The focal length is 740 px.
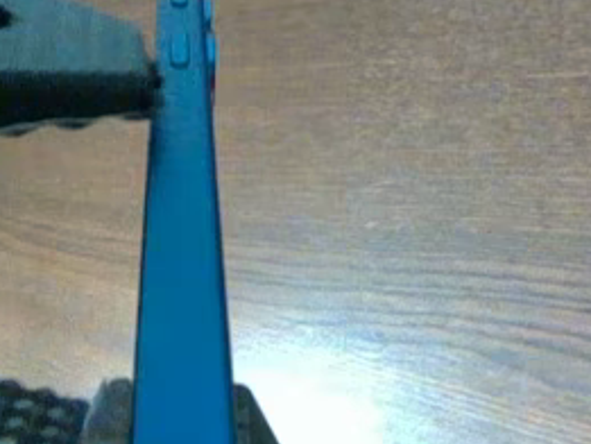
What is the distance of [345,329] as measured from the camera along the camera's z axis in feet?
1.08

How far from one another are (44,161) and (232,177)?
17.7 cm

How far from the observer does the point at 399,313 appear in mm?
313

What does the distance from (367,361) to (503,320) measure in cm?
6.5

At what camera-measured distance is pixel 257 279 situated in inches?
14.27

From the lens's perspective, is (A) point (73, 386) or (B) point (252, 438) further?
(A) point (73, 386)

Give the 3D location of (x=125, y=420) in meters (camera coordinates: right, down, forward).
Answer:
(-0.018, 0.021, 0.079)

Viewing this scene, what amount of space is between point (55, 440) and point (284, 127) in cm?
23.3

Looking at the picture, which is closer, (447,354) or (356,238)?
(447,354)

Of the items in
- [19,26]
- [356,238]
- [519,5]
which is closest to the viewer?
[19,26]

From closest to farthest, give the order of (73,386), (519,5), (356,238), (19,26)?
(19,26) < (519,5) < (356,238) < (73,386)

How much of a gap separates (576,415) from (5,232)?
0.39 m

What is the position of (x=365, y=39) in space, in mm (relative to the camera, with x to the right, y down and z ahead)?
(29, -77, 311)

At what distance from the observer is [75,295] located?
46.4 cm

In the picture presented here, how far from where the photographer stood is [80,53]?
7.3 cm

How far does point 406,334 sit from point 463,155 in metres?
0.08

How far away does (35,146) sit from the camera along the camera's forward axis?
0.48 metres

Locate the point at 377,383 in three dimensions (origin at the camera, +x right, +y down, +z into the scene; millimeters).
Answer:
(33, 67, 323)

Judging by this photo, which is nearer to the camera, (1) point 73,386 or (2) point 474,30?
(2) point 474,30

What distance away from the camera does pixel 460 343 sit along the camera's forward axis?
0.975 ft

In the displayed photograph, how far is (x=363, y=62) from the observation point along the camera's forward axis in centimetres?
31.2

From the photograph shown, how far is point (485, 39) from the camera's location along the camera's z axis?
0.913 ft

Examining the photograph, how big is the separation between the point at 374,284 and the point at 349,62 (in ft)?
0.31
